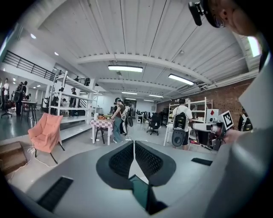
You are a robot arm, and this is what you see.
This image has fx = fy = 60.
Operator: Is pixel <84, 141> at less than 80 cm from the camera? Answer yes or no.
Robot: No.
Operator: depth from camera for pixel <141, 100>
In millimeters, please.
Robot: 5074 mm.
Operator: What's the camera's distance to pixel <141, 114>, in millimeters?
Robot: 4963 mm.
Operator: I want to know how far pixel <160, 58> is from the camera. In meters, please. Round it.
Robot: 1.63 m.
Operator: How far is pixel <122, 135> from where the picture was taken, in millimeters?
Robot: 2627 mm.
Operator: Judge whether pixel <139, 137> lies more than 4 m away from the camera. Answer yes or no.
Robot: No.
